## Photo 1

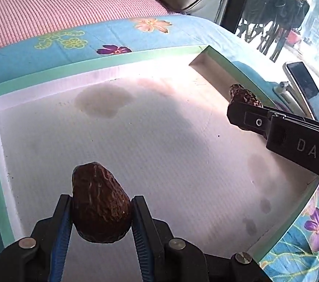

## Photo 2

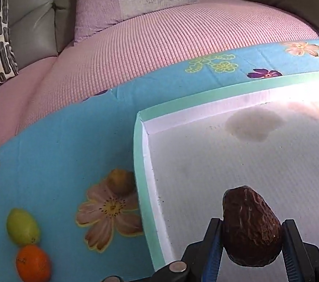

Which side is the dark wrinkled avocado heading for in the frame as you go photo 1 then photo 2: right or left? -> right
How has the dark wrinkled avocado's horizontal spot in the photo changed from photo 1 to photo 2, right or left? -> right
